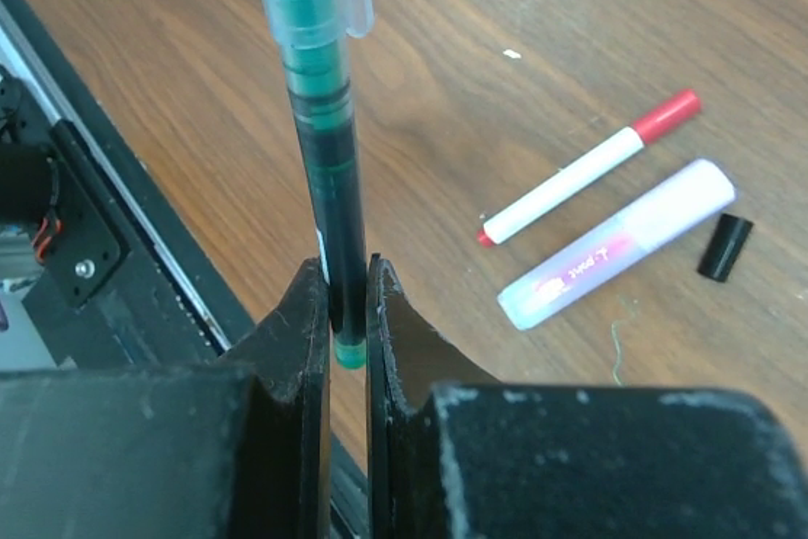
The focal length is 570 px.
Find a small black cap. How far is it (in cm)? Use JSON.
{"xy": [724, 247], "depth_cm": 25.5}
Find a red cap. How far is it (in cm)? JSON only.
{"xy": [667, 115], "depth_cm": 26.5}
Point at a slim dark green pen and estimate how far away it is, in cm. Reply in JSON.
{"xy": [332, 192], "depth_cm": 10.5}
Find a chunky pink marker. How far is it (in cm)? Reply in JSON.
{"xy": [619, 247], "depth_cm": 26.6}
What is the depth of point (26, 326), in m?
0.462
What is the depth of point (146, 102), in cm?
41.9
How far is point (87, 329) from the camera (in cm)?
42.8
